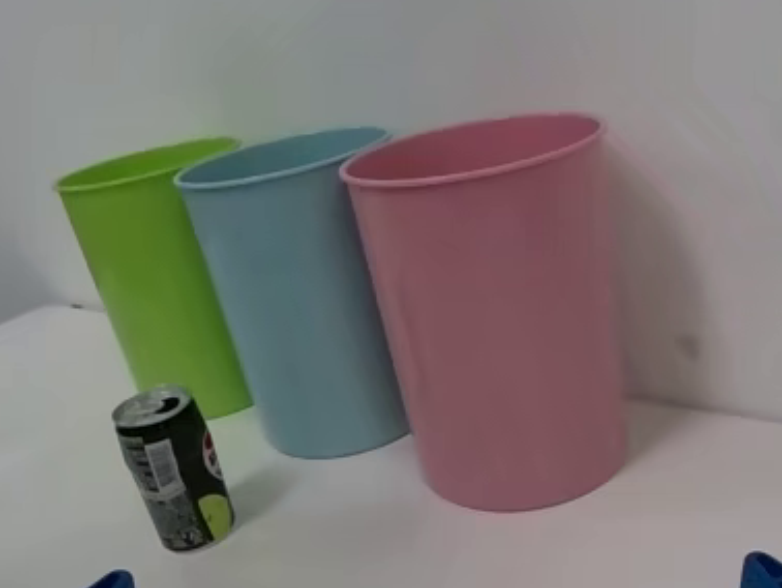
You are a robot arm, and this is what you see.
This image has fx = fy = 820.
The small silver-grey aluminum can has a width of 54 mm.
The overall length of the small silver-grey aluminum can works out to 111 mm.
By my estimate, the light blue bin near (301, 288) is 569 mm from the camera.
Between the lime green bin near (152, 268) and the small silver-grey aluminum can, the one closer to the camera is the small silver-grey aluminum can.
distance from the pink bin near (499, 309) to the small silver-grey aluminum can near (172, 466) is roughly 235 mm
